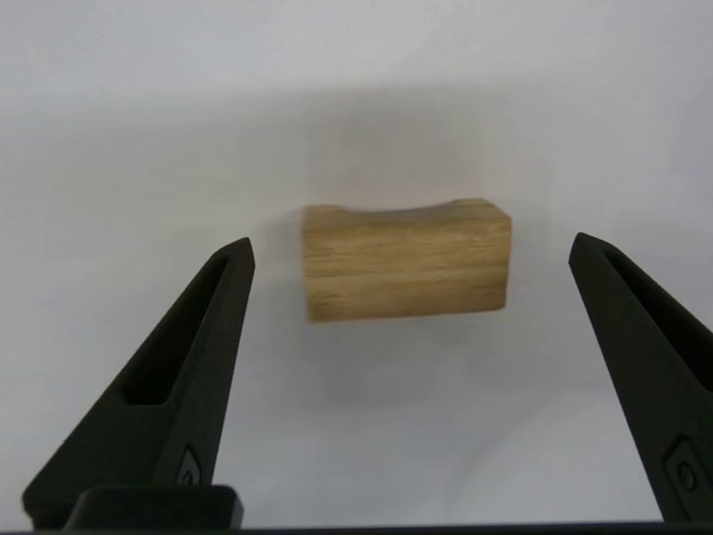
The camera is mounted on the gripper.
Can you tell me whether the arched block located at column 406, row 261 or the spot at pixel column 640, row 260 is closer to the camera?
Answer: The arched block located at column 406, row 261 is the nearer one.
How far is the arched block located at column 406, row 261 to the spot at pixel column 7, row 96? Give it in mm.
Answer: They're about 121 mm apart.
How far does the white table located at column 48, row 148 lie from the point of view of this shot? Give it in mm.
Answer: The white table located at column 48, row 148 sits about 145 mm away.
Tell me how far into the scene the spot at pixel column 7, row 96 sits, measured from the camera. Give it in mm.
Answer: 140 mm or so.
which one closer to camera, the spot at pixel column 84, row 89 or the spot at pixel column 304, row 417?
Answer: The spot at pixel column 84, row 89, I think.
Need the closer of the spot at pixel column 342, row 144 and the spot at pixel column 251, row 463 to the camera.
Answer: The spot at pixel column 342, row 144 is closer.
